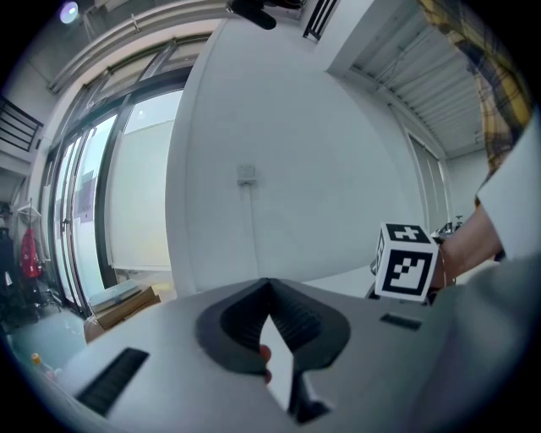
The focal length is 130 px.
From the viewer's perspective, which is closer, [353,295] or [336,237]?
[353,295]

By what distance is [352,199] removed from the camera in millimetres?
693

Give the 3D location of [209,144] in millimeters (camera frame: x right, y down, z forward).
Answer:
(-297, -350, 542)

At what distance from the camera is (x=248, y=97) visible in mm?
607

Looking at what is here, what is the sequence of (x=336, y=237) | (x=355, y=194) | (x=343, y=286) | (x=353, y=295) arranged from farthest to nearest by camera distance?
(x=355, y=194)
(x=336, y=237)
(x=343, y=286)
(x=353, y=295)

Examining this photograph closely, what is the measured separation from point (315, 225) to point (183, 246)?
61.6 cm

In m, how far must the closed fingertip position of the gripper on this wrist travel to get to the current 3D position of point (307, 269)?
0.55

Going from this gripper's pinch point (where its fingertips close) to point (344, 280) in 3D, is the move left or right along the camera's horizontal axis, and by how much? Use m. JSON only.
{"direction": "right", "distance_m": 0.305}

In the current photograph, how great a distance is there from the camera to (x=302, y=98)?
0.69 metres

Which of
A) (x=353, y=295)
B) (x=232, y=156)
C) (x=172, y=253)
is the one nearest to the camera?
(x=353, y=295)

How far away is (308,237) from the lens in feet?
1.98

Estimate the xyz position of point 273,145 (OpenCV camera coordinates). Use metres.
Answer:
(0.017, -0.361, 0.611)

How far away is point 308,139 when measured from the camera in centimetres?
66.3

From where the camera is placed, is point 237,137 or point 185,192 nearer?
point 185,192

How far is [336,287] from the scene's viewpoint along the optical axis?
16.38 inches

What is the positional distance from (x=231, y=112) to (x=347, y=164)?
764 mm

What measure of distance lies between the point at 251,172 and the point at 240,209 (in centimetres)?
17.2

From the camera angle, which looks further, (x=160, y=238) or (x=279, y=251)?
(x=160, y=238)

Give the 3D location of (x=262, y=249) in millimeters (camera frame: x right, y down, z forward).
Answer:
(-34, 149, 555)

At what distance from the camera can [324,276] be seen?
600 mm

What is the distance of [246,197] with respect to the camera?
1.843 ft

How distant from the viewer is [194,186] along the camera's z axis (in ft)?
1.69

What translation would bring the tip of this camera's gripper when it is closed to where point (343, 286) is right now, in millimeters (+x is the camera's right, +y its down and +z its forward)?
(277, 221, 308)

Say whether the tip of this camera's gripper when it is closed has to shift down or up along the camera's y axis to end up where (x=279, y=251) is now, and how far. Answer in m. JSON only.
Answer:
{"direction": "down", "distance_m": 0.111}

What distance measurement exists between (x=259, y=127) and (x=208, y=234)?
0.60 m

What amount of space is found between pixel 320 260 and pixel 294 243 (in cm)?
17.4

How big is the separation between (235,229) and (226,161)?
0.32 meters
